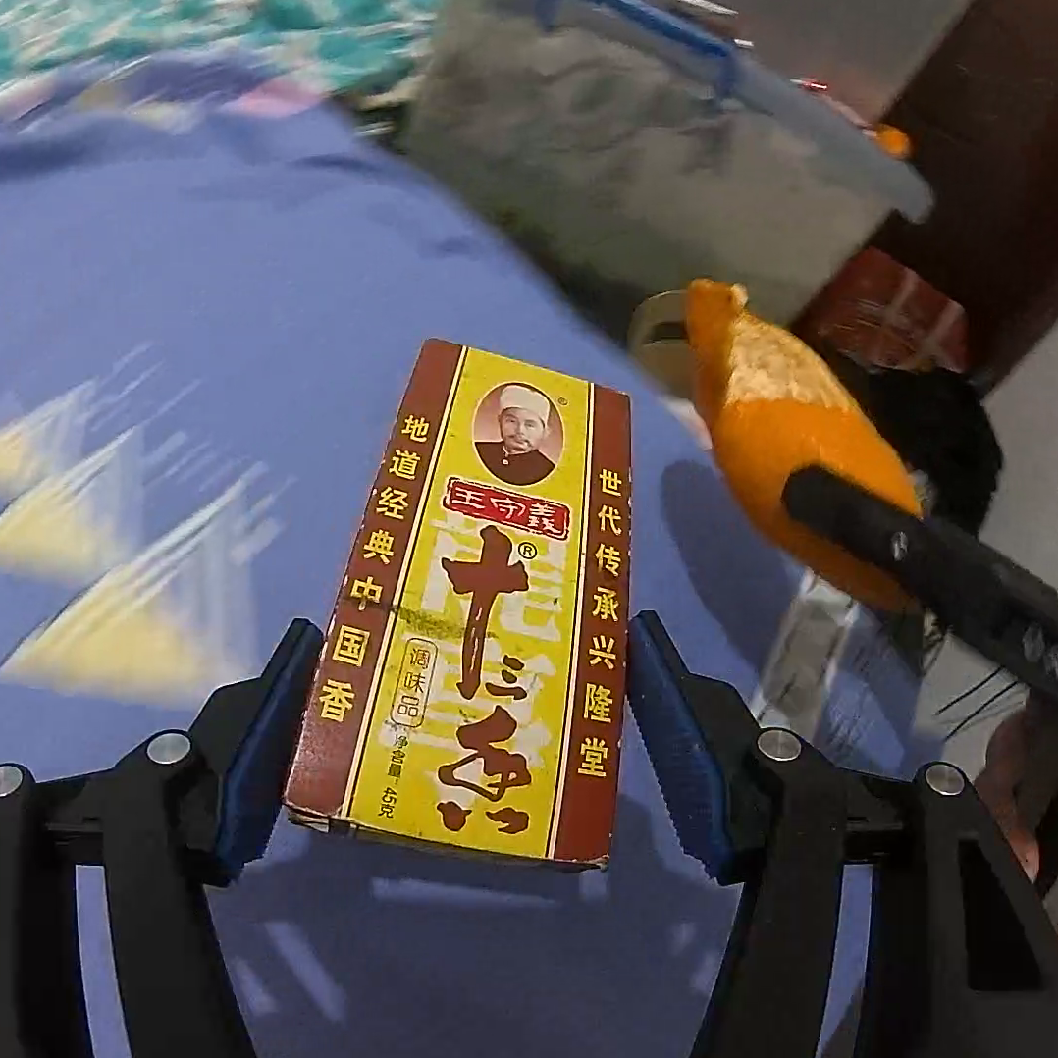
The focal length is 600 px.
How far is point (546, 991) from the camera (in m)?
0.126
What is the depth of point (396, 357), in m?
0.257
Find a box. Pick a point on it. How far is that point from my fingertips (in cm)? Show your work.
Where the fingertips would meet: at (475, 642), depth ≈ 13.1 cm
Box: at (461, 722), depth ≈ 9.8 cm
Forward = object depth - fingertip depth = 9.8 - 13.1 = -3.3 cm
Right of the fingertips ≈ -0.2 cm
Down from the fingertips ≈ 0.6 cm
Distance = √(forward² + right² + down²) = √((-3.3)² + (-0.2)² + 0.6²) = 3.4 cm
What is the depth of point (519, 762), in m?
0.095
